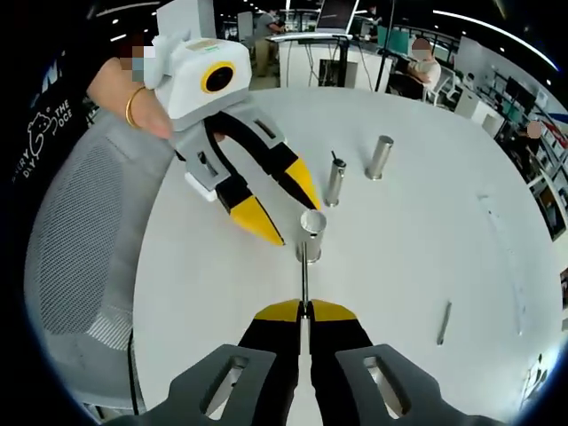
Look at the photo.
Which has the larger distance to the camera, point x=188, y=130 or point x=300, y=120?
Farther: point x=300, y=120
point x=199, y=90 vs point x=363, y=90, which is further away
Point x=363, y=90 sits farther back.
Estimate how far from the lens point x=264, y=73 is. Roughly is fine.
Point x=264, y=73 sits about 2582 millimetres away.
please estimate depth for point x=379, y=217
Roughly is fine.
Maybe 211 millimetres.
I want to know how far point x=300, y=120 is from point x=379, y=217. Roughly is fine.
approx 243 millimetres
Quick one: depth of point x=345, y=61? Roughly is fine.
That's 591 millimetres.
